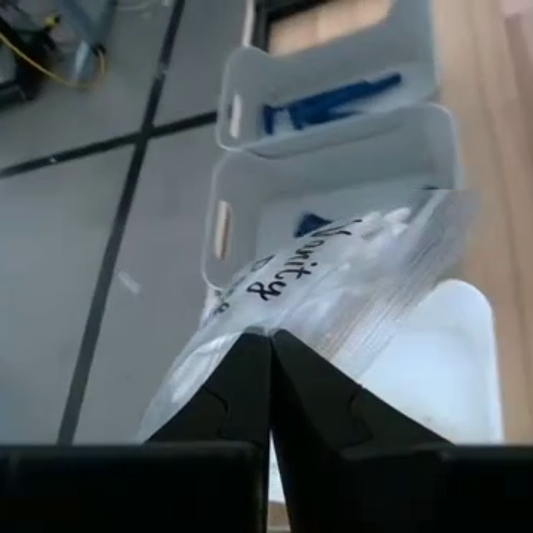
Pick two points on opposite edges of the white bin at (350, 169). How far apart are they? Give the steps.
Physical size ≈ 20.5 cm
Opposite edges: (206, 227), (453, 123)
Apparent size = √((453 − 206)² + (227 − 123)²) = 268 px
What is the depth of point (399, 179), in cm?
42.4
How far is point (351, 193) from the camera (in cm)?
44.2
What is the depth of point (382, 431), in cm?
6.2
